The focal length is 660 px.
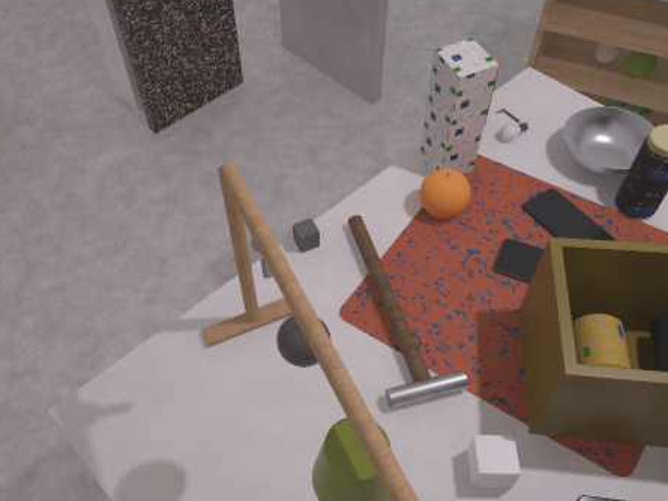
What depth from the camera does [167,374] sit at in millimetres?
949

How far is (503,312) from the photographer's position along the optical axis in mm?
1019

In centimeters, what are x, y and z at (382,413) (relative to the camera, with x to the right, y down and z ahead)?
(6.5, 22.7, 91.6)

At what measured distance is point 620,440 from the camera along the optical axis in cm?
88.8

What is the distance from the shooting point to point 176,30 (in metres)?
2.263

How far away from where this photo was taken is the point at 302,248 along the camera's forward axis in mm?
1081

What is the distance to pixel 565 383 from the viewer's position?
0.783m

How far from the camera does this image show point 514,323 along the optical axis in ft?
3.306

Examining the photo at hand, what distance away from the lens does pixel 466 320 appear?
101.0 centimetres

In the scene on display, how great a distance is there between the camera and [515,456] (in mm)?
829
